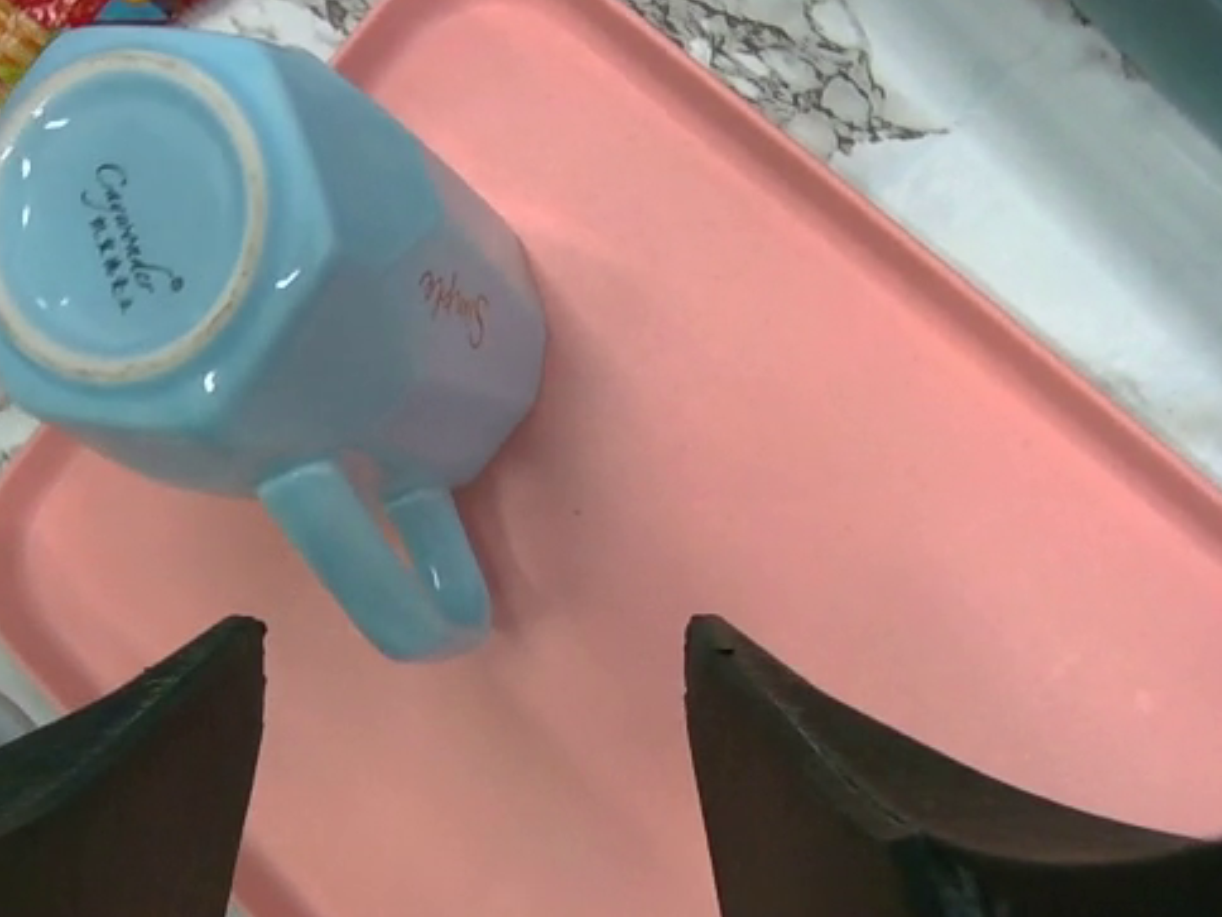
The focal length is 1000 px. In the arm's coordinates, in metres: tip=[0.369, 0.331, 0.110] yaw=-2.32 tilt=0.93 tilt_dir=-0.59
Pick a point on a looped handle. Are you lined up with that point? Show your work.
Looped handle: at (387, 567)
Spot straight below the gripper: (564, 607)
Error right in the image ≈ -0.019 m
Error up in the image ≈ 0.011 m
Image right, in the arm's axes = (cos(yaw), sin(yaw)) = (cos(-2.32), sin(-2.32)) = (-0.681, -0.732)
Image up, in the arm's axes = (-sin(yaw), cos(yaw)) = (0.732, -0.681)
Move = error right × image right + error up × image up = -0.019 × (-0.681, -0.732) + 0.011 × (0.732, -0.681) = (0.021, 0.006) m
New position = tip + move = (0.369, 0.331) + (0.021, 0.006) = (0.390, 0.337) m
Length of the move = √(0.021² + 0.006²) = 0.022 m
Lined up (within 0.02 m)? 0.022 ≥ 0.02, so no
